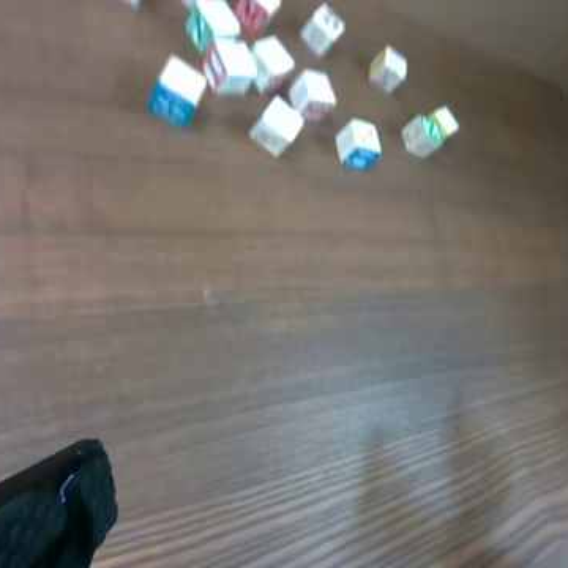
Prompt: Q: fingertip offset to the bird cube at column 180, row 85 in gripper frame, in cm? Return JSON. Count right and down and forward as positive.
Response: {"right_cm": -13.3, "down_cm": -3.8, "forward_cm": 33.2}

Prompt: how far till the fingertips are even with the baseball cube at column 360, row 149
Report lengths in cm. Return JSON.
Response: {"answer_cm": 42.3}

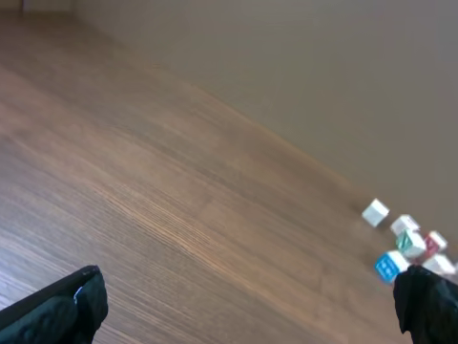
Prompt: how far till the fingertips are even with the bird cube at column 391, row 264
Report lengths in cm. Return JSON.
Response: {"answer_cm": 25.9}

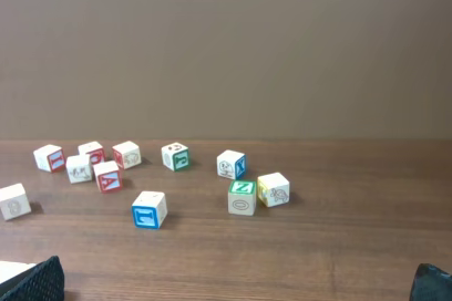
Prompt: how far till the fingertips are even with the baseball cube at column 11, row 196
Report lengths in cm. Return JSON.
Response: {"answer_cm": 29.9}

